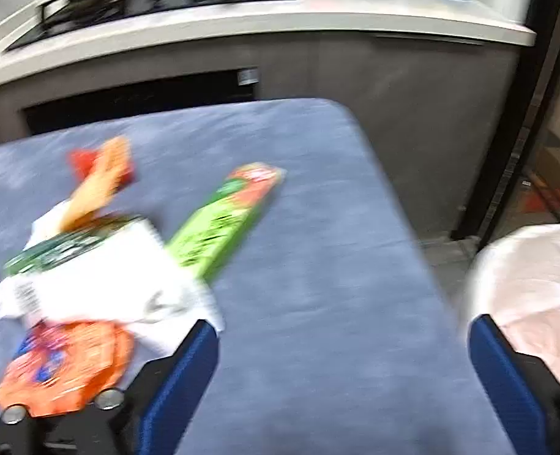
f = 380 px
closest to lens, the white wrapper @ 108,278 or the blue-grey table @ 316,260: white wrapper
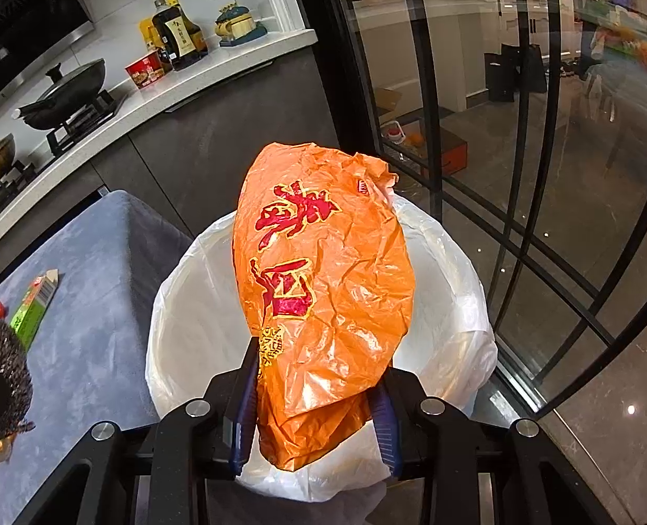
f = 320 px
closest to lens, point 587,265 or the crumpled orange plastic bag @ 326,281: crumpled orange plastic bag @ 326,281
